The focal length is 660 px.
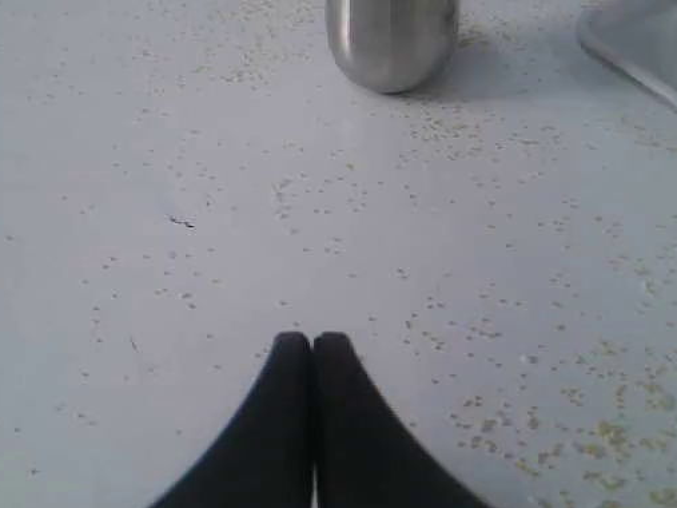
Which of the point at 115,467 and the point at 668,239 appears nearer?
the point at 115,467

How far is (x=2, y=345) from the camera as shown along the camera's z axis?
0.264 metres

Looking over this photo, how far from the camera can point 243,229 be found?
0.998 feet

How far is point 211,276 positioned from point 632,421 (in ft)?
0.556

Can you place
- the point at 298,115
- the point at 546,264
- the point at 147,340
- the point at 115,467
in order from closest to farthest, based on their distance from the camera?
the point at 115,467
the point at 147,340
the point at 546,264
the point at 298,115

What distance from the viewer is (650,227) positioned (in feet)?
0.977

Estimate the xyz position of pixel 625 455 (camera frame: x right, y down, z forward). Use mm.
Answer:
(94, 66, 230)

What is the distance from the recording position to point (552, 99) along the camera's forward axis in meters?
0.360

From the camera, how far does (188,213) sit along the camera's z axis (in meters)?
0.312

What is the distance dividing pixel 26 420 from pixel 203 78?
0.721 feet

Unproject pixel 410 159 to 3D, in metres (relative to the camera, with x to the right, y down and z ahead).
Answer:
(0.037, -0.048, 0.333)

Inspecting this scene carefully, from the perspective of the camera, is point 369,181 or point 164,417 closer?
point 164,417

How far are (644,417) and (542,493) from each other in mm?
47

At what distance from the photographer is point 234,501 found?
0.070 m

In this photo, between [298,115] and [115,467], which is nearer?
[115,467]

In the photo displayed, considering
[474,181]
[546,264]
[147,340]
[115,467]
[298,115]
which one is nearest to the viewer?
[115,467]

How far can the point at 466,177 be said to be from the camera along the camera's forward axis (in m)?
0.323

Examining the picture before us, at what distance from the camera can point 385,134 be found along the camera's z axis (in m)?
0.347

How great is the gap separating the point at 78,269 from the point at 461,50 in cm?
25.1

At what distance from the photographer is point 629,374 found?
0.250 m

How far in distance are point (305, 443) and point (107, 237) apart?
0.242 meters

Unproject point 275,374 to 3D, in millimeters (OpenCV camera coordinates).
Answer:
(-9, 18, 99)

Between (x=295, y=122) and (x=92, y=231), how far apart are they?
12.2 centimetres
